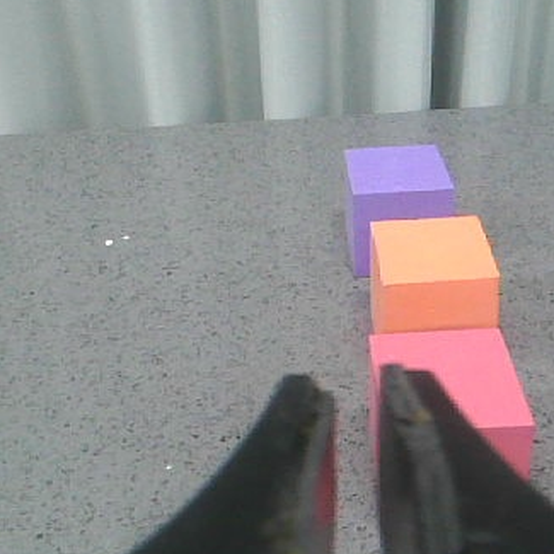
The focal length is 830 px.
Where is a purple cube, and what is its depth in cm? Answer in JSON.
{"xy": [396, 183], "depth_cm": 49.8}
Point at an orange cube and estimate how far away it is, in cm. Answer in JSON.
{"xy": [433, 265], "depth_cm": 42.1}
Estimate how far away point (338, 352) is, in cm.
46.0
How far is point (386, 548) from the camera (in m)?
0.11
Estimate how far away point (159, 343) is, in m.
0.47
